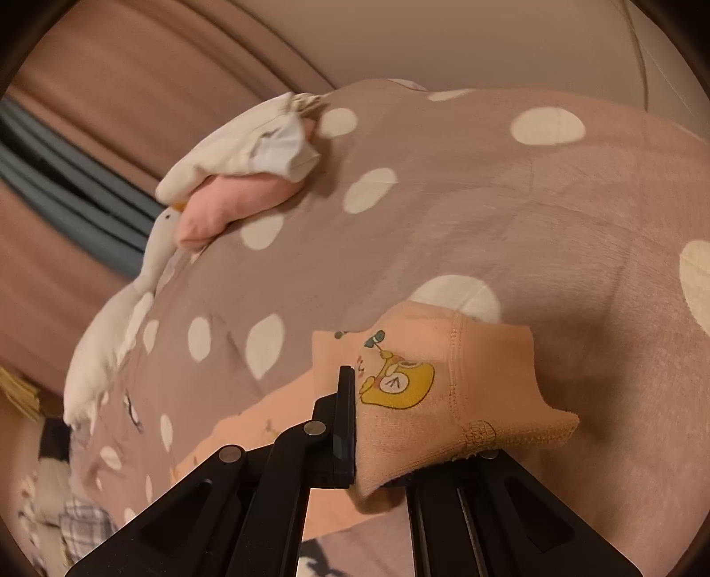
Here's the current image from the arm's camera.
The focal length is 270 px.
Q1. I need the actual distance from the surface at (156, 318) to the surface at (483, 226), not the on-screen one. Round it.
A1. 54 cm

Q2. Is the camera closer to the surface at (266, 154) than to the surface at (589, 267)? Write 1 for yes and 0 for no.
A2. 0

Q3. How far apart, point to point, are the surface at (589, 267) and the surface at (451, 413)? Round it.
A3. 11 cm

